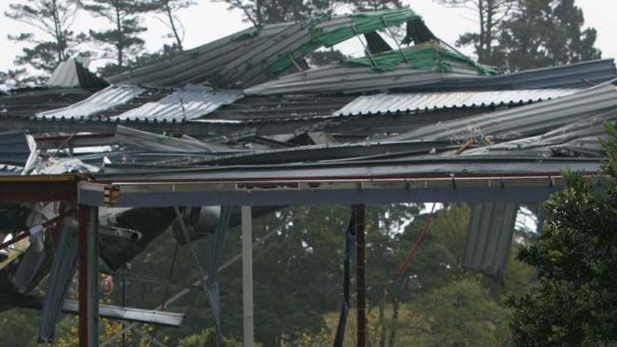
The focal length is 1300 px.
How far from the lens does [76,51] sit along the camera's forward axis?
74.8m

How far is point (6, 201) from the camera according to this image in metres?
18.7

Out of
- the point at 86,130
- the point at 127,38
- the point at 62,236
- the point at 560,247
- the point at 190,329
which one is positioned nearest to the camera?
the point at 560,247

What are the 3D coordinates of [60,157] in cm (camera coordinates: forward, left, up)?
(2458, 471, 30)

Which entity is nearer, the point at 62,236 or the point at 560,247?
the point at 560,247

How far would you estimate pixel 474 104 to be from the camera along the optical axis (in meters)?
27.1

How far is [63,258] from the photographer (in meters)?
21.3

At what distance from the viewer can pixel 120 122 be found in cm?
2755

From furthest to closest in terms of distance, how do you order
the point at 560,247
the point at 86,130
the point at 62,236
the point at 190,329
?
the point at 190,329
the point at 86,130
the point at 62,236
the point at 560,247

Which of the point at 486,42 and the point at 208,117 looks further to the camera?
the point at 486,42

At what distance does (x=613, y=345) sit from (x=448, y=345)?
3503 cm

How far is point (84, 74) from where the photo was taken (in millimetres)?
33156

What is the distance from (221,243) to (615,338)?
9649mm

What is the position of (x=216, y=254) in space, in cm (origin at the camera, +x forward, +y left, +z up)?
(2433, 173, -152)

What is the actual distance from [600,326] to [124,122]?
1411 centimetres

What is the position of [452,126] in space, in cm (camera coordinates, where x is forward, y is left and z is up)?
(2495, -276, 91)

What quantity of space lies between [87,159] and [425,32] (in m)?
12.7

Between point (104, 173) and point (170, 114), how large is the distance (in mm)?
8816

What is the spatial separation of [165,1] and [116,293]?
23.9m

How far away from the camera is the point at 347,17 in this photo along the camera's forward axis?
110 ft

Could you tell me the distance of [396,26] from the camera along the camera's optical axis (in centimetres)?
3450

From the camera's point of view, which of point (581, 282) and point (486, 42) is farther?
point (486, 42)

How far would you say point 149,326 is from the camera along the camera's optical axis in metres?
51.8
